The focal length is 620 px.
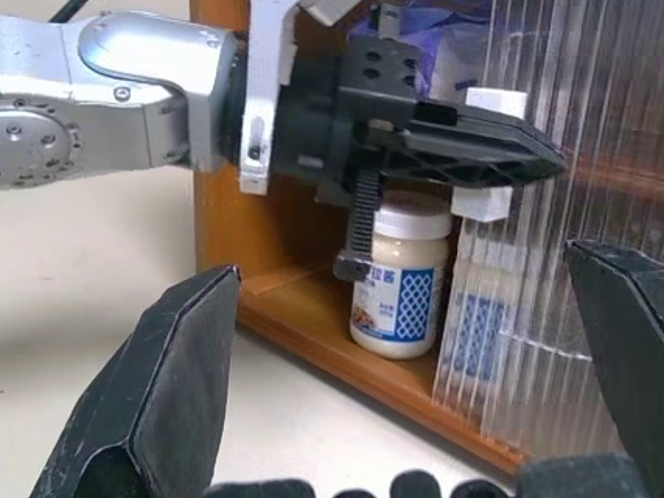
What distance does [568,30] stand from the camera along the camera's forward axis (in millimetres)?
231

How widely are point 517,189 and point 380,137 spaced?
71mm

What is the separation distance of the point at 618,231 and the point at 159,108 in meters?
0.177

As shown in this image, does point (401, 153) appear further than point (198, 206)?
No

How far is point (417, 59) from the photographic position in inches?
8.97

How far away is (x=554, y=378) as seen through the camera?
0.865 feet

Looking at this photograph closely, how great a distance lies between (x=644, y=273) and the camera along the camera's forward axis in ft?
0.283

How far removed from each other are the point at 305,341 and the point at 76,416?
0.990 feet

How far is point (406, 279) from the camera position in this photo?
0.327 metres

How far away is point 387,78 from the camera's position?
0.216 m

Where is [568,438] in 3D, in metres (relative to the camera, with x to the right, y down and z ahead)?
(0.102, 0.081, 0.265)

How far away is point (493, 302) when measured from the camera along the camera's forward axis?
275mm

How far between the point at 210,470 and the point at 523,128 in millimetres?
187

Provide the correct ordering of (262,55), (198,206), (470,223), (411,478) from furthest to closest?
(198,206), (470,223), (262,55), (411,478)

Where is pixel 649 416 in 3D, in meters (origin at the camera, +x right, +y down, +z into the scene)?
(0.041, 0.021, 0.078)

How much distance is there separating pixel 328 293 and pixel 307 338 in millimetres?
79

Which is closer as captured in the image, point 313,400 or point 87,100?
point 87,100

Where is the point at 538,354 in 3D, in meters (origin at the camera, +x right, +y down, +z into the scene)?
(0.090, 0.045, 0.266)

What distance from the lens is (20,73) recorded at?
0.200 meters

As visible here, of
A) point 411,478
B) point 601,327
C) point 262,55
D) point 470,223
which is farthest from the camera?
point 470,223

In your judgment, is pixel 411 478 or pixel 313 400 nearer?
pixel 411 478

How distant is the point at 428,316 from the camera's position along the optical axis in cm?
34.2
